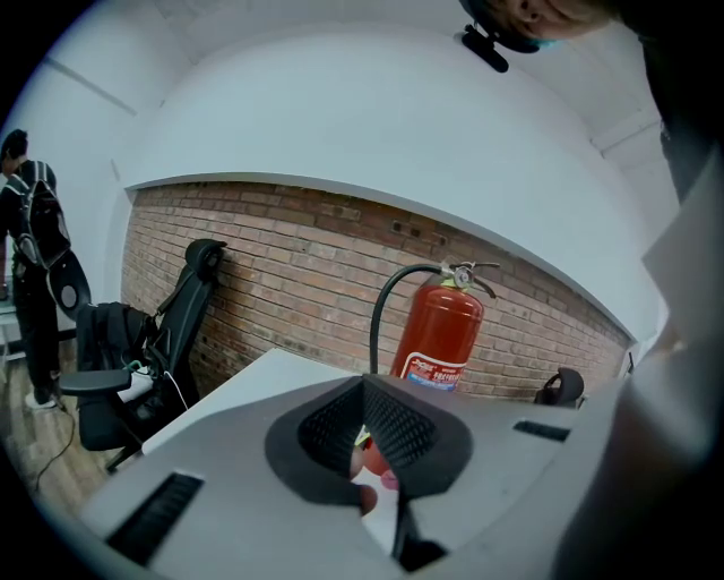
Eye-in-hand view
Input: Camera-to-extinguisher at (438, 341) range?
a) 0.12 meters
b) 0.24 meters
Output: b)
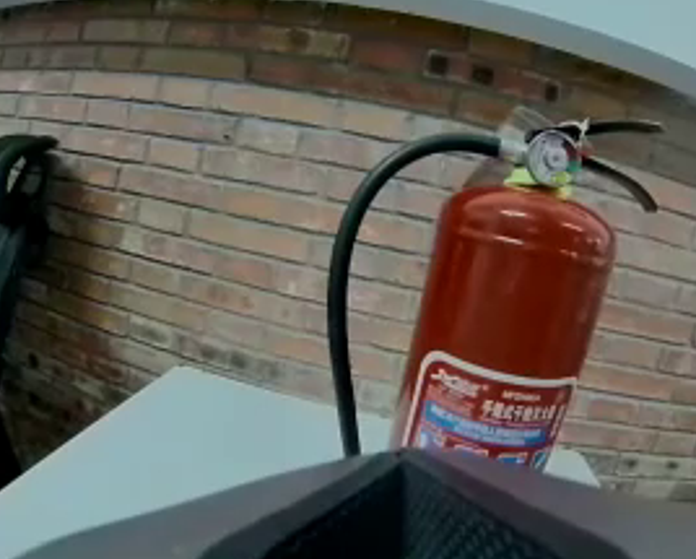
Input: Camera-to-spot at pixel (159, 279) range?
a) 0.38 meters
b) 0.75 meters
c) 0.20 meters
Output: b)
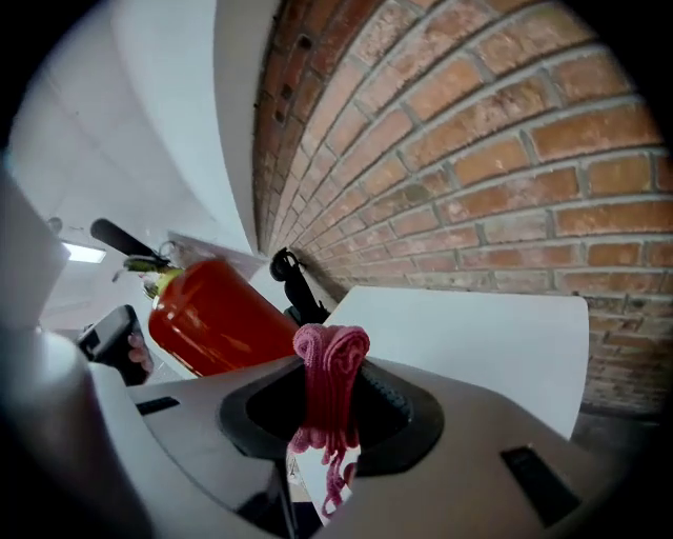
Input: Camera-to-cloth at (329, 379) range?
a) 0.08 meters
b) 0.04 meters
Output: a)
